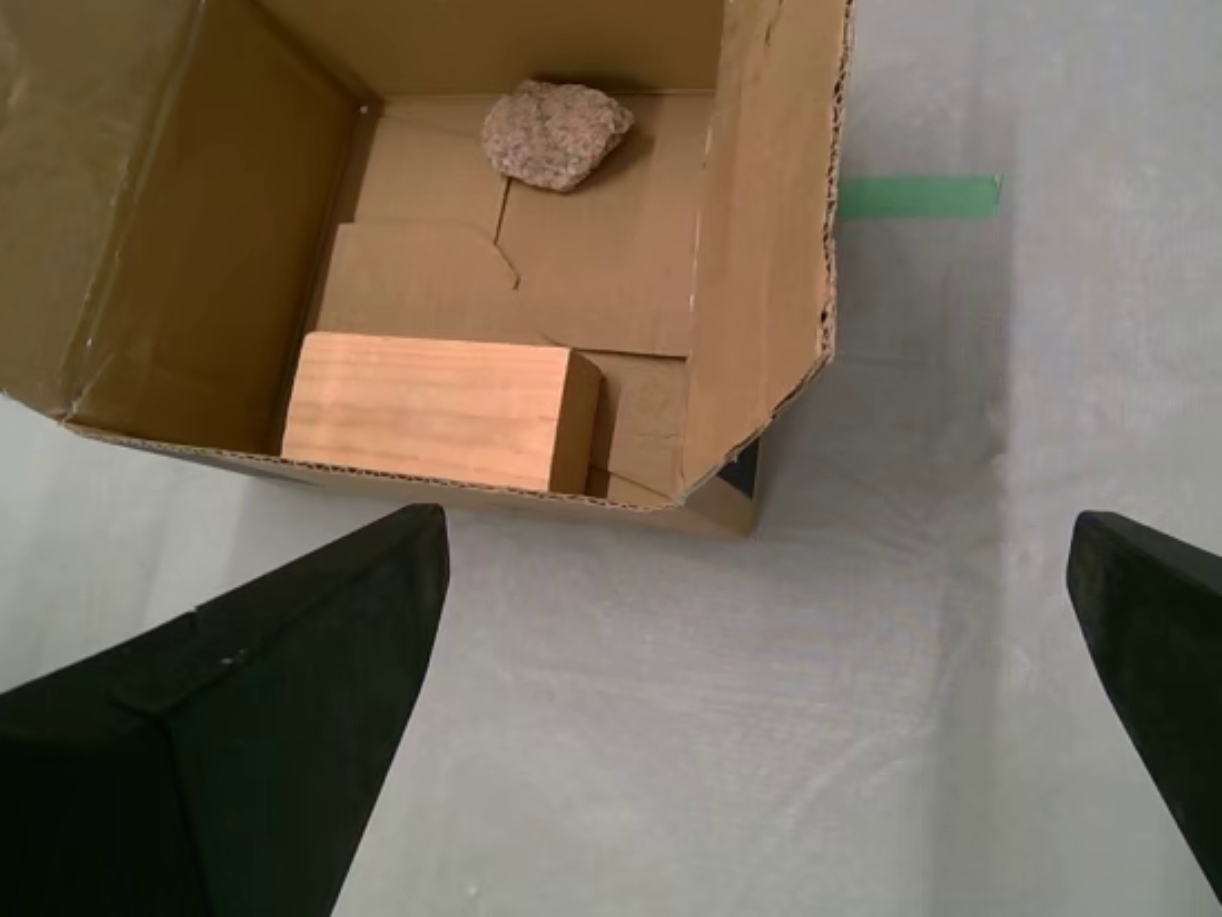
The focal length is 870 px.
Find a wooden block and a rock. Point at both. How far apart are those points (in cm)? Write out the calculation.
Wooden block: pixel (437, 412), depth ≈ 33.7 cm
Rock: pixel (555, 136), depth ≈ 38.1 cm
Gap across the image ≈ 12.7 cm
Depth gap = 38.1 − 33.7 = 4.4 cm
Distance = √(gap across the image² + depth gap²) = √(12.7² + 4.4²) = 13.4 cm
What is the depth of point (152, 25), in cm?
33.2
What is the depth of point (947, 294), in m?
0.343
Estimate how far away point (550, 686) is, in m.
0.343
